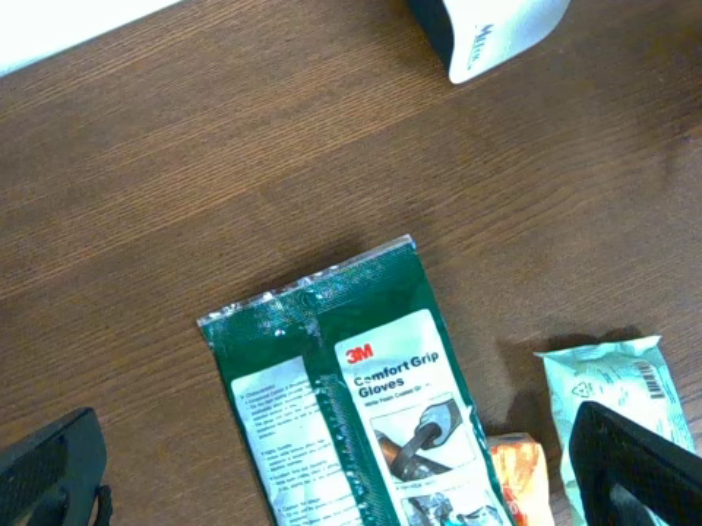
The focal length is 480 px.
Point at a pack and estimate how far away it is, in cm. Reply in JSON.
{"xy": [357, 418], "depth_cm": 27.1}
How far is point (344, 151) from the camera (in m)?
0.321
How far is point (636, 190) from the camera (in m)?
0.318
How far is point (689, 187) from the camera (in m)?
0.318
